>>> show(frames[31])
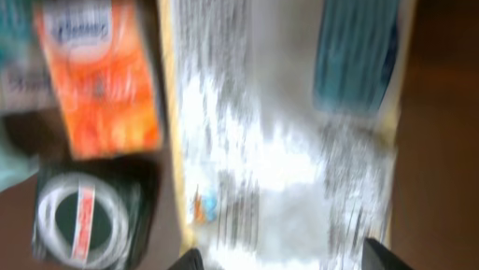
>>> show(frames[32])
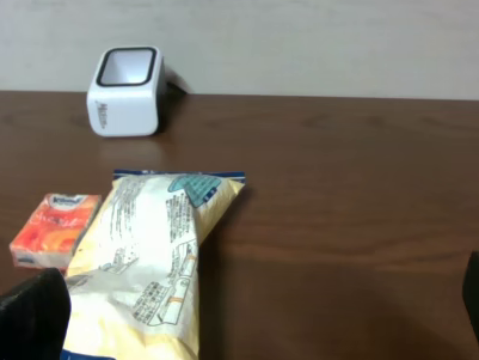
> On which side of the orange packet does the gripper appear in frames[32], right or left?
right
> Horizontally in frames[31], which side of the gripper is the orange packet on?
left
